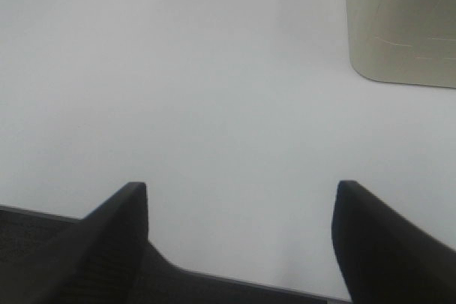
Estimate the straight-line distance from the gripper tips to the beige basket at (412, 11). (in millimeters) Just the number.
270
